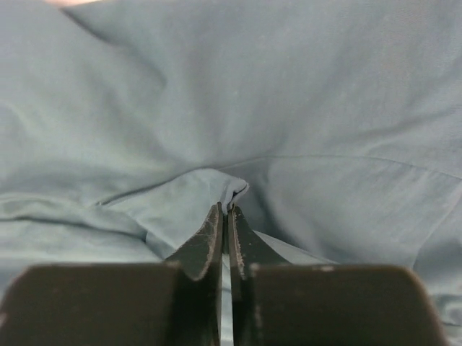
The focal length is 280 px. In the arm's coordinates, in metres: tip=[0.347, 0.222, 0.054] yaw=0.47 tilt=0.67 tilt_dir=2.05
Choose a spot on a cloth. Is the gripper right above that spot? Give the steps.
Cloth: pixel (145, 109)
Spot straight below the gripper: (227, 195)
Gap right in the image ≈ -0.048 m
Gap up in the image ≈ 0.055 m
Image right, in the arm's axes = (cos(yaw), sin(yaw)) = (cos(0.47), sin(0.47)) = (0.892, 0.453)
Image up, in the arm's axes = (-sin(yaw), cos(yaw)) = (-0.453, 0.892)
Move = gap right × image right + gap up × image up = -0.048 × (0.892, 0.453) + 0.055 × (-0.453, 0.892) = (-0.068, 0.027) m
Goal = tip + move = (0.347, 0.222) + (-0.068, 0.027) = (0.279, 0.249) m
Length of the move = √((-0.068)² + 0.027²) = 0.073 m
Lined up (within 0.02 m)? 0.073 ≥ 0.02, so no
